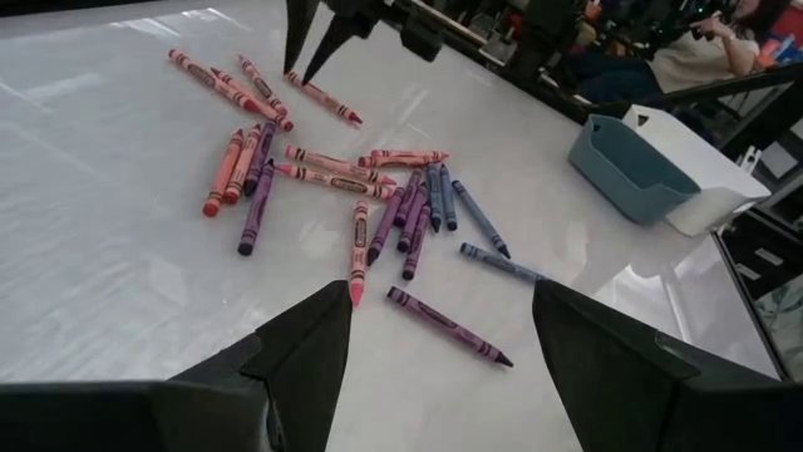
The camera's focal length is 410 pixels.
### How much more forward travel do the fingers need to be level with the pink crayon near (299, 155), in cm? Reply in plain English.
The fingertips would draw level with the pink crayon near (299, 155) after a forward move of 19.2 centimeters.

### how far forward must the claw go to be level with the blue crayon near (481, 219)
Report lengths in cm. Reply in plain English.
The blue crayon near (481, 219) lies ahead of the gripper tips, along the gripper axis, by 22.1 centimeters.

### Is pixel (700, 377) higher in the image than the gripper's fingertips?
No.

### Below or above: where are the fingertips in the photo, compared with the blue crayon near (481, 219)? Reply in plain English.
In the photo, the fingertips are below the blue crayon near (481, 219).

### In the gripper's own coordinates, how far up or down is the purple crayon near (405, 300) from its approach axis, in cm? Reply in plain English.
The up/down move of the end effector in its own frame that lines it up with the purple crayon near (405, 300) is 6.6 centimeters down.

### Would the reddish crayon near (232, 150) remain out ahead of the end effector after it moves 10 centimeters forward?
yes

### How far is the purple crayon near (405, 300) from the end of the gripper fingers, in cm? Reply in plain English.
The gap between the jaw tips and the purple crayon near (405, 300) is about 13.3 centimeters.

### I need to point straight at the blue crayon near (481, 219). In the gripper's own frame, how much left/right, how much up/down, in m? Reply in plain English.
The sideways and vertical offset from the gripper's axis to the blue crayon near (481, 219) is 0.052 meters to the right and 0.052 meters down.

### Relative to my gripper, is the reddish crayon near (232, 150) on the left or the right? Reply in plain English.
To grasp the reddish crayon near (232, 150), the jaws have to slide left.

